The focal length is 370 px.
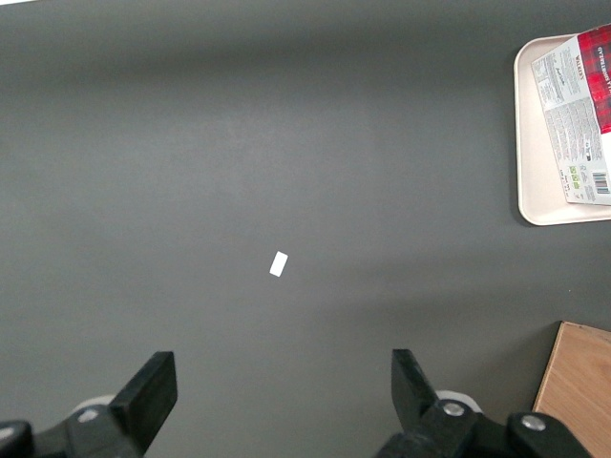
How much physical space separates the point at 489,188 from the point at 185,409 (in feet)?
1.967

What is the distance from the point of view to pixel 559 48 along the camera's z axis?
46.2cm

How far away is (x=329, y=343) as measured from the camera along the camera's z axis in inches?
22.88

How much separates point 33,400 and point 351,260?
574mm

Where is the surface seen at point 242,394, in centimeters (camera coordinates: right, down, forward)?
(-10.8, 26.1, 60.0)

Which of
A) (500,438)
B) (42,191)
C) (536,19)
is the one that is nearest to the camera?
(500,438)

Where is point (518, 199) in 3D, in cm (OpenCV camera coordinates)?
(30.7, -5.0, 53.6)

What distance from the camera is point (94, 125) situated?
55.2 centimetres

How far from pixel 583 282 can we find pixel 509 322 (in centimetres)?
12.3

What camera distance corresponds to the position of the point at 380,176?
21.39 inches

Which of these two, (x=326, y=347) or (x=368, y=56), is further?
(x=326, y=347)

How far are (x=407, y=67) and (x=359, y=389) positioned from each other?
1.623ft

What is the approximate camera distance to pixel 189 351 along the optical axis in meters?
0.592

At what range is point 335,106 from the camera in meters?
0.535

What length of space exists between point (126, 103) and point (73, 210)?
0.184 metres

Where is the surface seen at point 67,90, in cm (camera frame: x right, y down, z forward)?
(-35.7, -21.4, 54.6)

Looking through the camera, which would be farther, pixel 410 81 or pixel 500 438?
pixel 410 81

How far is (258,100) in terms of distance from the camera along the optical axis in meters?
0.540

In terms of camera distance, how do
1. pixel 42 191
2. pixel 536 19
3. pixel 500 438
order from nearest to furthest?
pixel 500 438 < pixel 536 19 < pixel 42 191

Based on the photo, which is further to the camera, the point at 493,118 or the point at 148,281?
the point at 148,281

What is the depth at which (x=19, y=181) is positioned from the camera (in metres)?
0.565

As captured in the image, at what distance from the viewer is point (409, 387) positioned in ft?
0.378

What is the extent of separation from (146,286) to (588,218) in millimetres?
669
